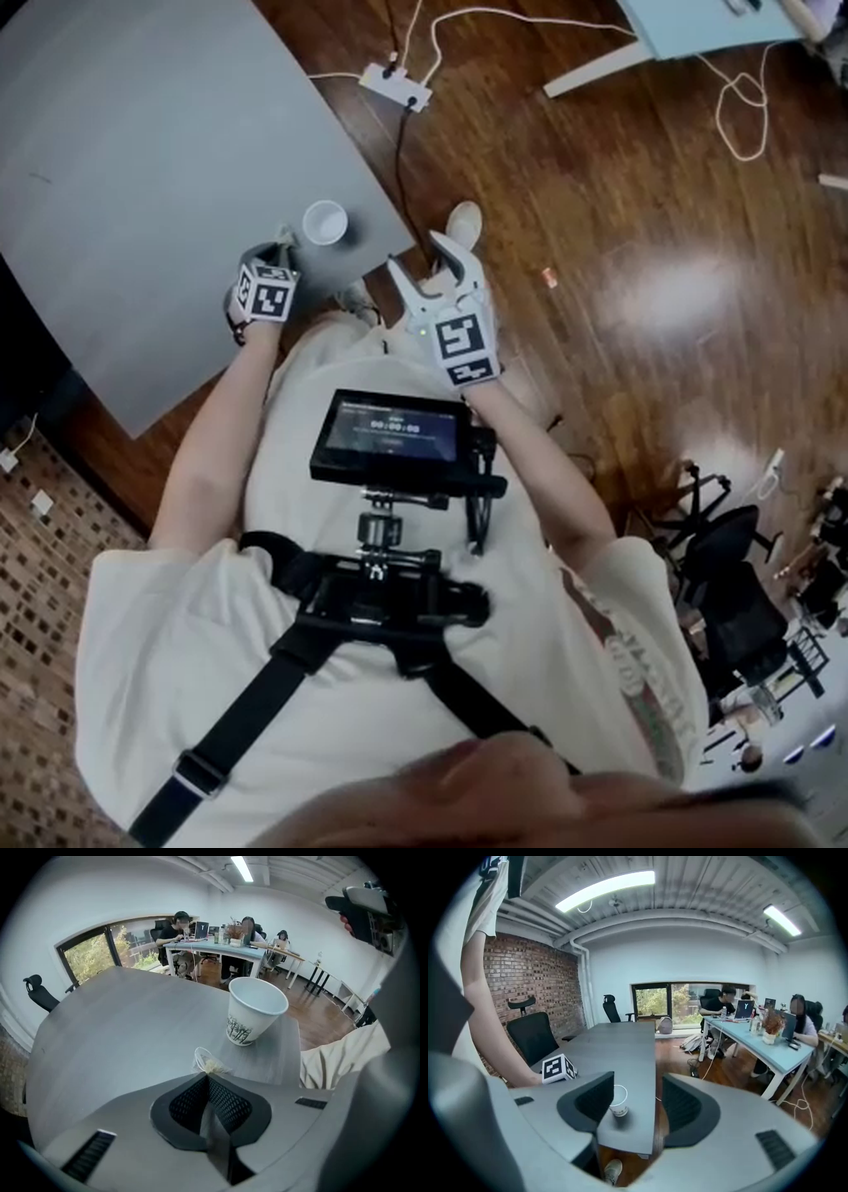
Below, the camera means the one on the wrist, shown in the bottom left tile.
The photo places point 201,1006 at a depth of 23 centimeters.
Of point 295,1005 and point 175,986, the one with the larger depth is point 295,1005.
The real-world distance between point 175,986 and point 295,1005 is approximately 217 centimeters.
